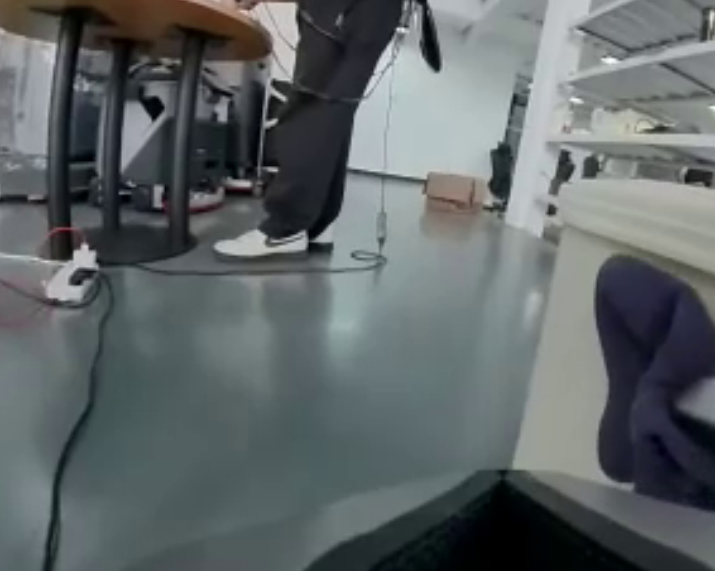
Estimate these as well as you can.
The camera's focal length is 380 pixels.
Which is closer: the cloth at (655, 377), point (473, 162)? cloth at (655, 377)
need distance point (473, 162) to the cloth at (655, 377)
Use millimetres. 5916
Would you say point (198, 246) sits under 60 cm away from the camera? no
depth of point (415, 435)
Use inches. 22.4
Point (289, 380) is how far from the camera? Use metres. 0.699
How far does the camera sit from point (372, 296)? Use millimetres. 1120
